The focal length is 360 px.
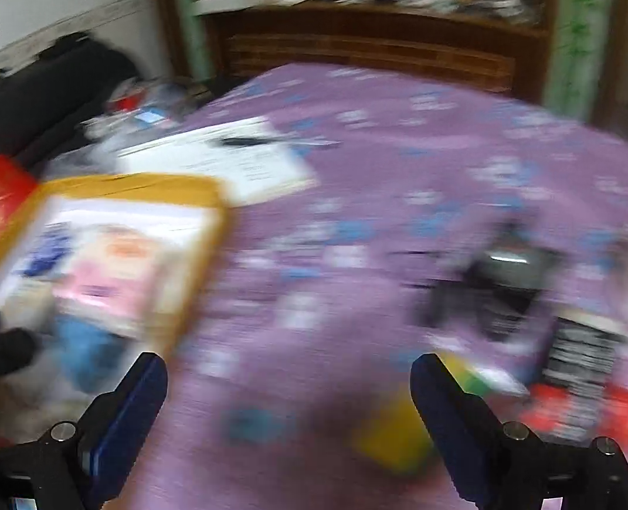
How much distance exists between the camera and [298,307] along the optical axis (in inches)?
9.66

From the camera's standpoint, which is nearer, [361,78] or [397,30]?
[361,78]

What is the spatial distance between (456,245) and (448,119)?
0.247 metres

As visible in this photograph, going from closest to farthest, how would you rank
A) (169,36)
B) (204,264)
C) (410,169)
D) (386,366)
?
(386,366)
(204,264)
(410,169)
(169,36)

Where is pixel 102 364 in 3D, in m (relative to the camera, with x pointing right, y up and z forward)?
(-0.131, -0.069, 0.190)

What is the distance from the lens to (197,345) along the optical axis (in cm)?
22.7

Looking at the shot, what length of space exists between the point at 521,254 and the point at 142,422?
22.2 cm

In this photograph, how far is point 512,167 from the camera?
14.49 inches

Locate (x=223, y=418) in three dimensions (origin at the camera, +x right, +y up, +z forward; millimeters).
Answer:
(-52, -97, 192)

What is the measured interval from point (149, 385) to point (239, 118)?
0.434 metres

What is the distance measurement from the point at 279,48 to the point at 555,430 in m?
1.261

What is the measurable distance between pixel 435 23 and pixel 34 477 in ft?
3.781

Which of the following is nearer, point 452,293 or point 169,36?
point 452,293

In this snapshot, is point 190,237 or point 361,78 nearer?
point 190,237

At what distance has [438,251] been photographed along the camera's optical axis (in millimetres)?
279

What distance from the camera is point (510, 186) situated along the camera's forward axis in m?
0.343

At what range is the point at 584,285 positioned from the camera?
0.247 meters

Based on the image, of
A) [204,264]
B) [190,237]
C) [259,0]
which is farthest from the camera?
[259,0]

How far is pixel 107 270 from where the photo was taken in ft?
0.642

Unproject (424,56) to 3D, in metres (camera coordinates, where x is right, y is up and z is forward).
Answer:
(0.341, 0.590, 0.926)

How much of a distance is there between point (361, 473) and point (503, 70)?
3.636 ft

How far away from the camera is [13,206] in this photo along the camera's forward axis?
541 millimetres

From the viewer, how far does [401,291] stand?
254 mm
